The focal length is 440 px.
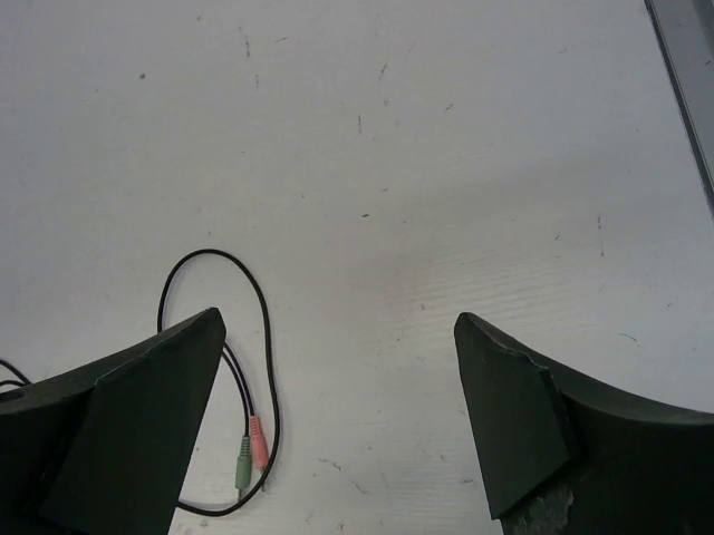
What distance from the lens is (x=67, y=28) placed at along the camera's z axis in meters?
0.446

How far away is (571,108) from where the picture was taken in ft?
0.854

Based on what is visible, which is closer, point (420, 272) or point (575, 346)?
point (575, 346)

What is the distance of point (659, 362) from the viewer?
221mm

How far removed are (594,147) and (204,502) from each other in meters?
0.335

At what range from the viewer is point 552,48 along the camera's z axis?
271 millimetres

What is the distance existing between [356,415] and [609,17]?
0.289 metres

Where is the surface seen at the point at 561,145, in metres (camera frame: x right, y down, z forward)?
(0.122, -0.077, 0.258)

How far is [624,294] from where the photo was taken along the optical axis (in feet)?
0.763

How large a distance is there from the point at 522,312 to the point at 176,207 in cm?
27.2

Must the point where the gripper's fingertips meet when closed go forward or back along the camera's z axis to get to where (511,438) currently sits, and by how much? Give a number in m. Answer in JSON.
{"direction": "back", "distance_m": 0.048}

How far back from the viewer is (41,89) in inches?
17.40

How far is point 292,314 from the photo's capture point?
11.71 inches

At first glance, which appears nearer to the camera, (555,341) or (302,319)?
(555,341)

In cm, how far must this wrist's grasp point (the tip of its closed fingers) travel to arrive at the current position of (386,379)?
13.0

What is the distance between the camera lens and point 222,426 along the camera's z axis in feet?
0.985

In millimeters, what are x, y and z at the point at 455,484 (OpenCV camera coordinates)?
(55, 118, 243)

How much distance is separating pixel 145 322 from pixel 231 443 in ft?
0.393

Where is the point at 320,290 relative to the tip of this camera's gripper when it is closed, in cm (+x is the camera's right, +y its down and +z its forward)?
(-1.8, -0.6, 14.5)

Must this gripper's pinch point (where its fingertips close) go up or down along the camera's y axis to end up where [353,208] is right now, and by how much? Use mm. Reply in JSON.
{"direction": "up", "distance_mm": 61}

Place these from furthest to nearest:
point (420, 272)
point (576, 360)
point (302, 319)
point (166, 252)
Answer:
point (166, 252) → point (302, 319) → point (420, 272) → point (576, 360)

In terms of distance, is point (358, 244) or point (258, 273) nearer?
point (358, 244)

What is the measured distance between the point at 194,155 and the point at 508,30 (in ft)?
0.821

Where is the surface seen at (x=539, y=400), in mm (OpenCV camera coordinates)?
(37, 25, 87)

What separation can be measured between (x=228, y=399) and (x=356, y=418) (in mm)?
95

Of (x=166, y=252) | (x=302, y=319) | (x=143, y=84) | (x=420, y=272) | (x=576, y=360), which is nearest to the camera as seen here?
(x=576, y=360)

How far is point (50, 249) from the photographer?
394 millimetres
